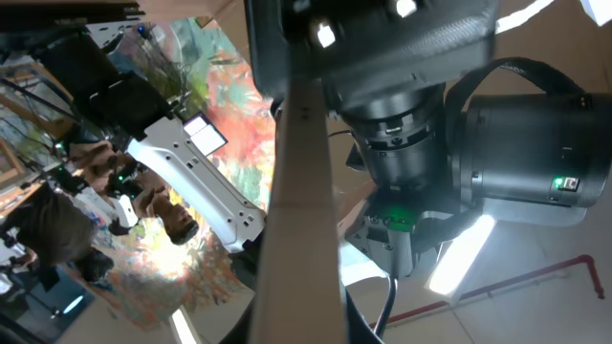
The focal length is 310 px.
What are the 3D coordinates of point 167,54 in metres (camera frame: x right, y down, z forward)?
(-0.945, -0.807, 2.100)

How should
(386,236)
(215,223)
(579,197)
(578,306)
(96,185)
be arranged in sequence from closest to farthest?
(579,197)
(386,236)
(215,223)
(96,185)
(578,306)

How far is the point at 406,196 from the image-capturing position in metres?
0.21

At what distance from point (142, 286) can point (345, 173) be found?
3.03 metres

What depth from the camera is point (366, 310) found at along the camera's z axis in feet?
8.24

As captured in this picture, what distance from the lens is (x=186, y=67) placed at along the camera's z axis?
215.5cm

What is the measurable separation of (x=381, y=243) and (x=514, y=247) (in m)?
2.27

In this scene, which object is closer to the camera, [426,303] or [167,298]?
[426,303]

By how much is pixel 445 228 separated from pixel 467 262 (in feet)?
6.54

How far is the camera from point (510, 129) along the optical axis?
0.507 ft

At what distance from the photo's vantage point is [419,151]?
0.17 m

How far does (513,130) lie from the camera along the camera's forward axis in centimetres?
15.3

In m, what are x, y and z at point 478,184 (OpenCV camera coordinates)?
(0.095, 0.006, 0.170)

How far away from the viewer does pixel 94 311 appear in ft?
10.79

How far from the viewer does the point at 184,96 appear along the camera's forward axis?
2.26m

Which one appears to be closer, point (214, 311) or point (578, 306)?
point (578, 306)

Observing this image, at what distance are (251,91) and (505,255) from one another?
2.07 metres
